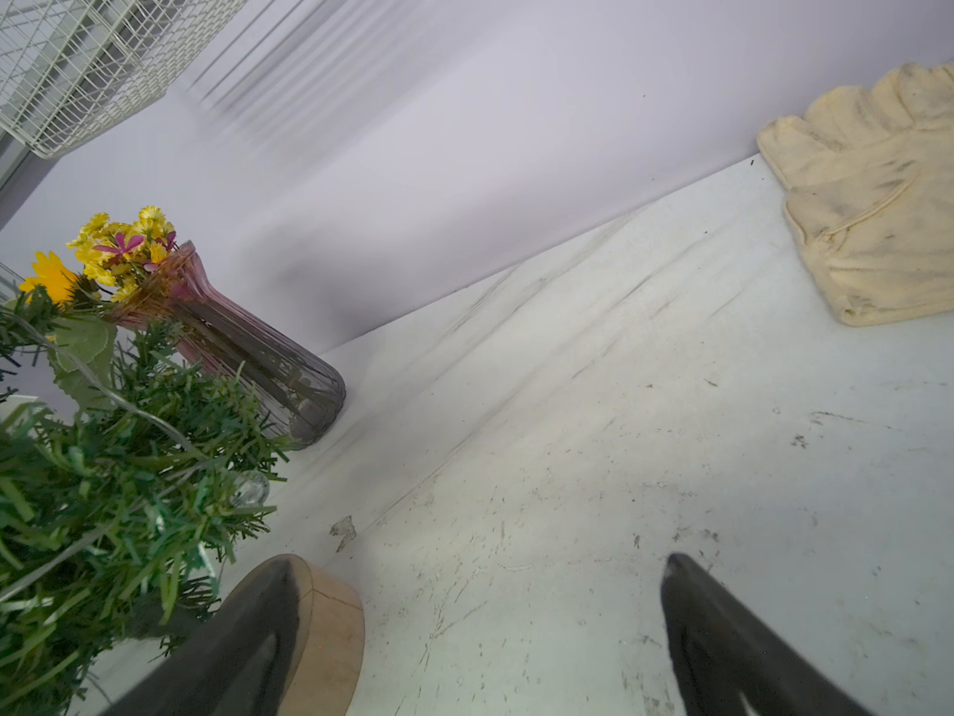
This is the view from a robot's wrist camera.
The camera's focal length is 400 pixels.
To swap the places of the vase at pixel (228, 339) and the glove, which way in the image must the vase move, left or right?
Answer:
Right
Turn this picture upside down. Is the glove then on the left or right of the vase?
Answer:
Left
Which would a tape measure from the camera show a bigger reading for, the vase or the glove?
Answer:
The vase
